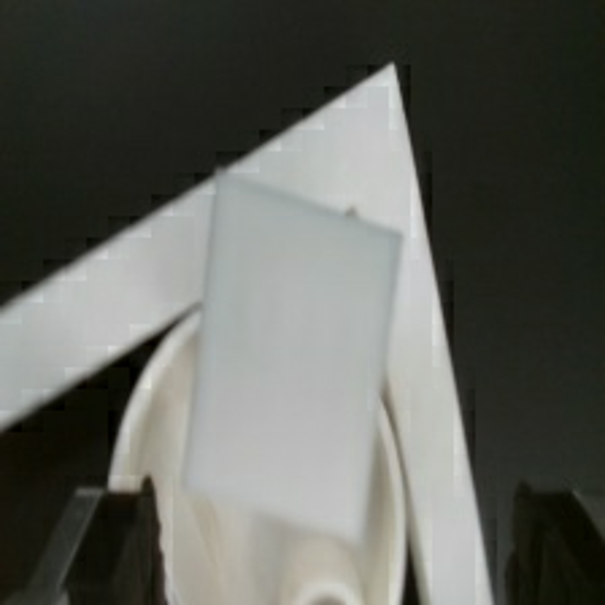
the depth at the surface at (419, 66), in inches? Approximately 6.7 inches
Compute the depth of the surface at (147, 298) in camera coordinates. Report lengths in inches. Approximately 5.5 inches
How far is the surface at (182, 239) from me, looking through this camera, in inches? Approximately 5.5 inches
